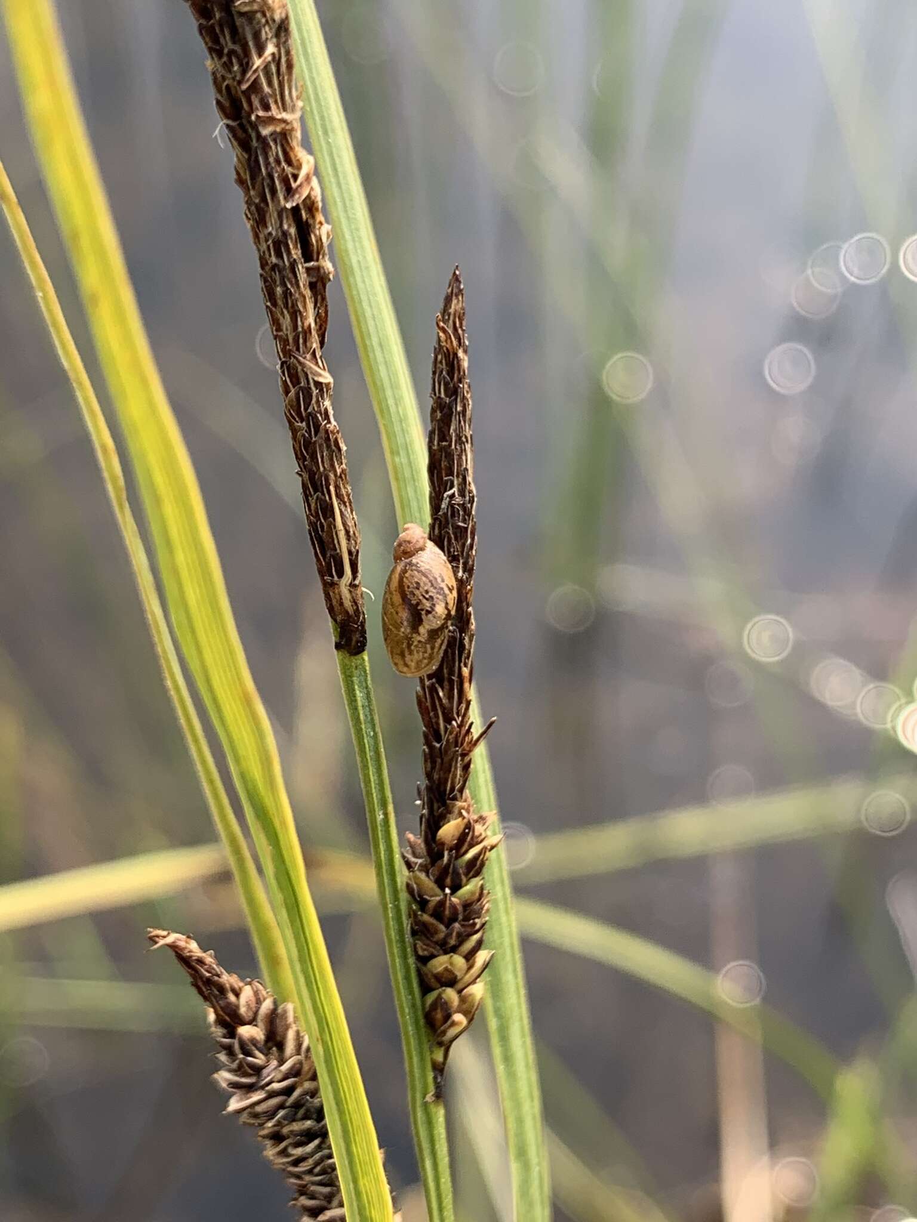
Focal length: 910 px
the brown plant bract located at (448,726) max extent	5.1 cm
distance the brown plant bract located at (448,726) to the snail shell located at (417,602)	0.8 cm
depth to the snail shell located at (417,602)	5.2 cm
